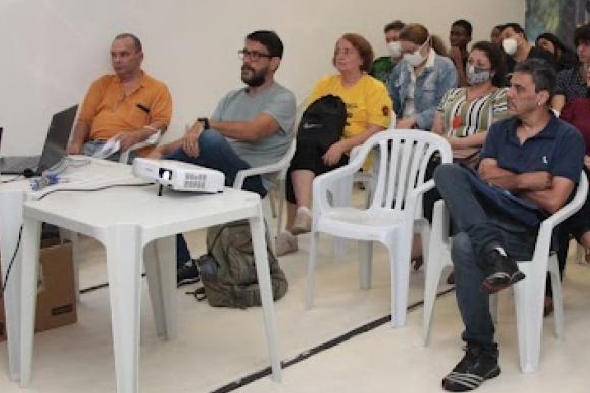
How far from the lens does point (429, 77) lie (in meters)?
5.75

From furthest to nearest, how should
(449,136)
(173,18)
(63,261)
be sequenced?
(173,18), (449,136), (63,261)

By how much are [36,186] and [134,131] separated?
1.56 m

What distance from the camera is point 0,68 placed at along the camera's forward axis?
16.7ft

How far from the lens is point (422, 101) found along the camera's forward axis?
5.77m

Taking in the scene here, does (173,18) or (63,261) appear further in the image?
(173,18)

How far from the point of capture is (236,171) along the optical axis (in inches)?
179

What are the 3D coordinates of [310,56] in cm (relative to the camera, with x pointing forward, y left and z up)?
(687, -12, 101)

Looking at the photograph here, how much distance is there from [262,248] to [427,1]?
5.15 metres

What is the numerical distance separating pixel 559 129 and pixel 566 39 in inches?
236

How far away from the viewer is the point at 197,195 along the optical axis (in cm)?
345

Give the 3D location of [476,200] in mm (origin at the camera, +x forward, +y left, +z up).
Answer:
(3489, -680, -15)

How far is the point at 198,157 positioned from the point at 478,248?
163cm

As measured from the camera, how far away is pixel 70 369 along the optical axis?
3624mm

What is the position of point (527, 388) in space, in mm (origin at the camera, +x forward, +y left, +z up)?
(3304, -834, -691)

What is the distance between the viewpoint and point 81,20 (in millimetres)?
5424

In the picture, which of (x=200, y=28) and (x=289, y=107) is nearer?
(x=289, y=107)

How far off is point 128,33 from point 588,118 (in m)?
2.65

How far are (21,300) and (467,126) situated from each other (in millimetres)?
2341

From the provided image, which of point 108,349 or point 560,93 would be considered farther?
point 560,93

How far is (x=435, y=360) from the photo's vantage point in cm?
358

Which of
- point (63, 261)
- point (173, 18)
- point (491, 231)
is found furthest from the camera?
point (173, 18)

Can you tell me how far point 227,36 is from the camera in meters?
6.24
